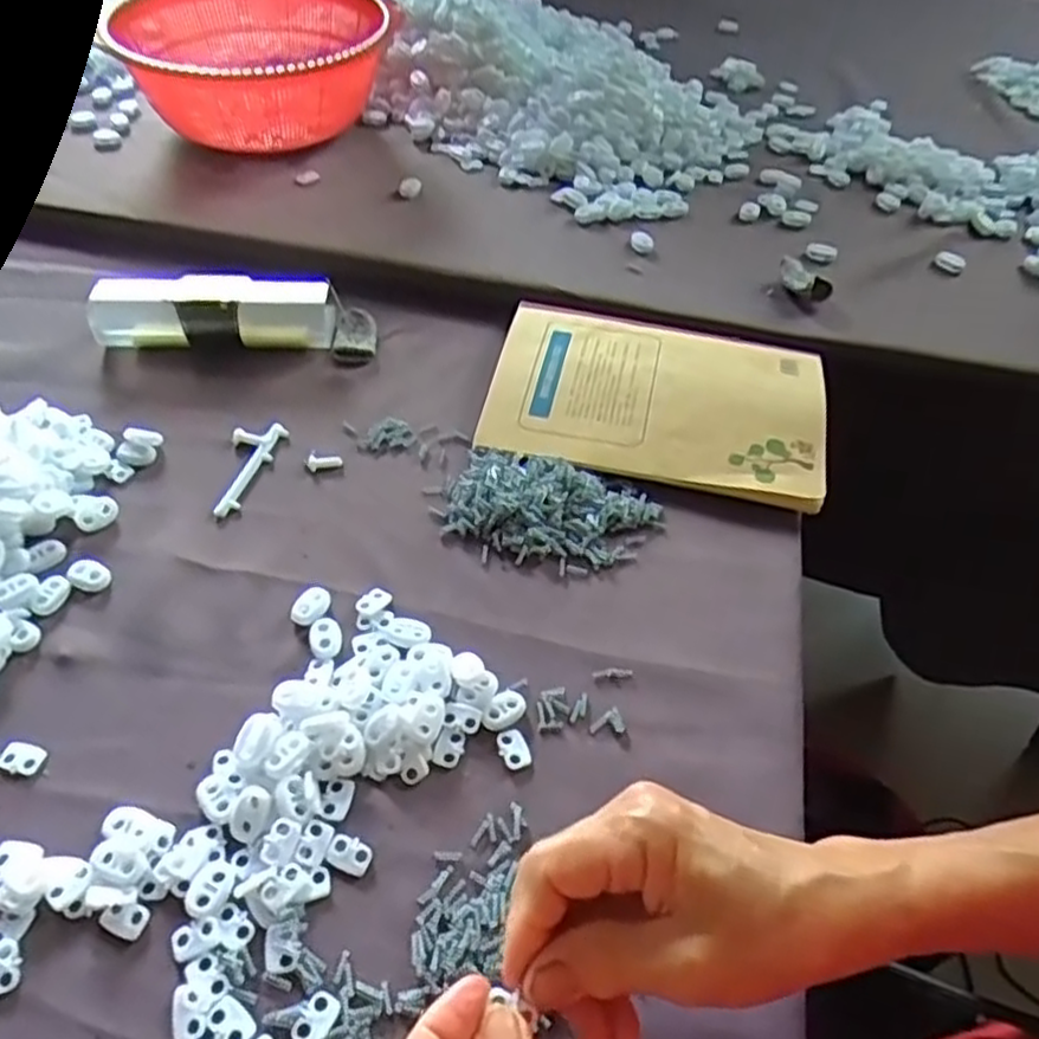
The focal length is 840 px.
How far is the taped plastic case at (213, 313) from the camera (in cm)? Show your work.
Opposite edges: (87, 305), (376, 324)
Physical size ≈ 19.5 cm
Size in pixels = sqrt((376 - 87)^2 + (324 - 305)^2) = 290 px
Depth = focal length * physical size / size in pixels = 840 * 19.5 / 290 = 56.5 cm
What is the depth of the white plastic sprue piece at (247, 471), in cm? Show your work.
Opposite edges: (278, 422), (214, 516)
Physical size ≈ 6.7 cm
Size in pixels = sqrt((278 - 214)^2 + (516 - 422)^2) = 114 px
Depth = focal length * physical size / size in pixels = 840 * 6.7 / 114 = 49.4 cm
